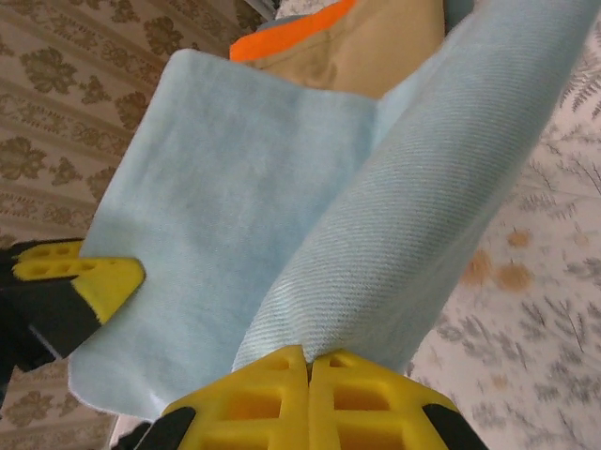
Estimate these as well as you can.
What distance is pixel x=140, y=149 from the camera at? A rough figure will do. 23cm
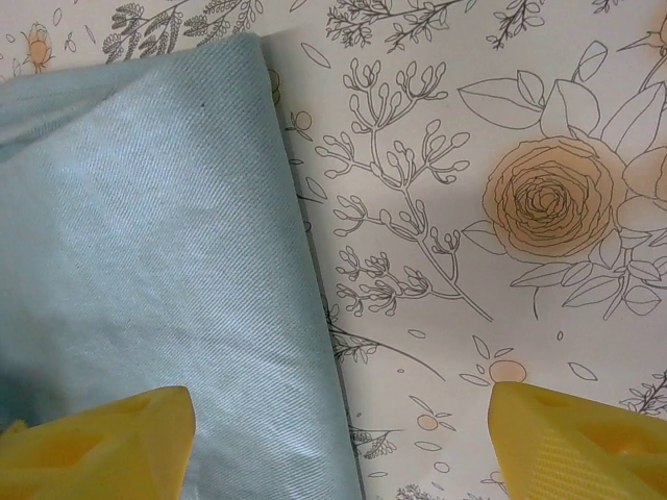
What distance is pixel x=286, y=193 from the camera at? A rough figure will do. 15cm
